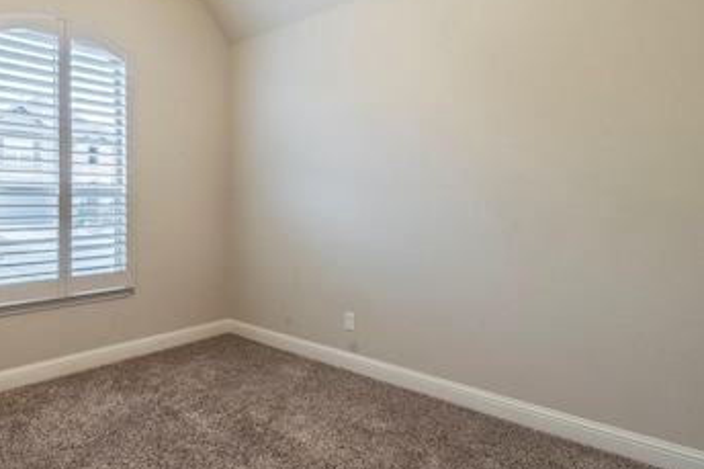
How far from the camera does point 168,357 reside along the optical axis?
3.60 meters

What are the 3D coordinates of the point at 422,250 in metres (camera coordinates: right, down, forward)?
(0.38, 0.09, 3.27)

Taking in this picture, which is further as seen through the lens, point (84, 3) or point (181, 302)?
point (181, 302)

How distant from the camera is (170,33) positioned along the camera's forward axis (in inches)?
146

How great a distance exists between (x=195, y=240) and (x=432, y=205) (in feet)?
6.43

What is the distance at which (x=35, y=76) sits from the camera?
9.26ft

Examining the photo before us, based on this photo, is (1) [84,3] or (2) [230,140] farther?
(2) [230,140]

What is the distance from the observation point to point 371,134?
3.45 m

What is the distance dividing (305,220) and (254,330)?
1.08 meters

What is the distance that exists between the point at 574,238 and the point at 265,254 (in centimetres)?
222

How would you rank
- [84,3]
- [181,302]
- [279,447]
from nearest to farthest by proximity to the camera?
[279,447] → [84,3] → [181,302]

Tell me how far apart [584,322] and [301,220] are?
1.92 meters

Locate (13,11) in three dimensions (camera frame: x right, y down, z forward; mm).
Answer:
(-2089, -1374, 2694)

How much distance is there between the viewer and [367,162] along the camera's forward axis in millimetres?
3473

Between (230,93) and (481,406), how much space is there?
3022mm

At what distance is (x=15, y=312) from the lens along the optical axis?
2.83m

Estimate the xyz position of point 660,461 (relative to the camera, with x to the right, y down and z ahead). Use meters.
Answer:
(1.31, 1.00, 2.61)

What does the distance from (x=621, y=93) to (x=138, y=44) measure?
3026 mm

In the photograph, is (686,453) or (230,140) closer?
(686,453)

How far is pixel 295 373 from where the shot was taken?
3471mm

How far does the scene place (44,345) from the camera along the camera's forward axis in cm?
299

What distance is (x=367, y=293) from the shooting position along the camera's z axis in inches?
139

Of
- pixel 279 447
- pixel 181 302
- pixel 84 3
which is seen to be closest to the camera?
pixel 279 447
